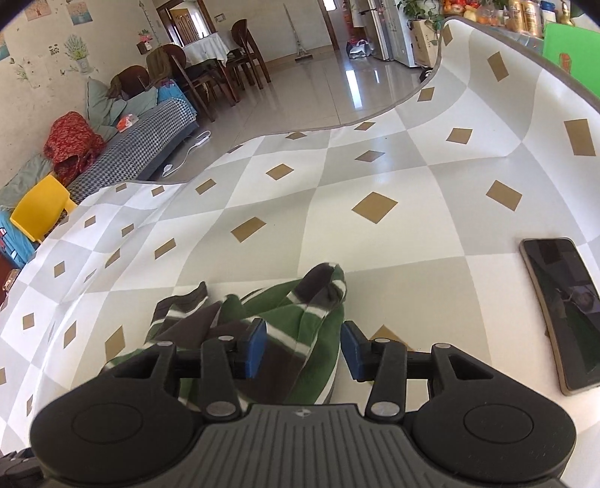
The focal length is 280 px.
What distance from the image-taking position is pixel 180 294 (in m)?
0.337

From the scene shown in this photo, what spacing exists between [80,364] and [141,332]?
0.504ft

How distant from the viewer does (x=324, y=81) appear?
2.115 metres

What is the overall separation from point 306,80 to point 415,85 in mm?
1253

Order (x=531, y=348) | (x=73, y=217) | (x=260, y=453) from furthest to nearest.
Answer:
(x=73, y=217), (x=531, y=348), (x=260, y=453)

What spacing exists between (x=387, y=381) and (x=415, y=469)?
31 mm

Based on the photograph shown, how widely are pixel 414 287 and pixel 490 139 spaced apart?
0.325 m

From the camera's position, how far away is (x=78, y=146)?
40.46 inches

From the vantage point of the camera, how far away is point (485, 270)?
223mm

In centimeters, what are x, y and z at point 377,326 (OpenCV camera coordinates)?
(6.5, 5.6, 23.0)

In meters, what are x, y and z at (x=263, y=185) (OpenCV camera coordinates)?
(-0.070, -0.139, 0.502)

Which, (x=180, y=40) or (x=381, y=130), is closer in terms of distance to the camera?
(x=381, y=130)

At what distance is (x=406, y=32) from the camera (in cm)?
147.7

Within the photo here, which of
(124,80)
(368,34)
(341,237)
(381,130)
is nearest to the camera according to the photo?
(341,237)

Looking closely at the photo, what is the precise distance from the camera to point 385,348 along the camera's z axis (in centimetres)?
8.9

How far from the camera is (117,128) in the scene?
1514 mm

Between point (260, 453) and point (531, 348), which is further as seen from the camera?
point (531, 348)

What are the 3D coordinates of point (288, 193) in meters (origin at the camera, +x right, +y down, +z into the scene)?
(-0.022, -0.109, 0.450)

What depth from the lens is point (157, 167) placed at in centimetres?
150.7

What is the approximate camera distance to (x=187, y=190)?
1.925 feet

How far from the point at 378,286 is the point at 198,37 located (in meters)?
5.094

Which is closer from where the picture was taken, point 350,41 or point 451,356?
point 451,356

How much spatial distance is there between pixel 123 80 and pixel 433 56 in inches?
95.00
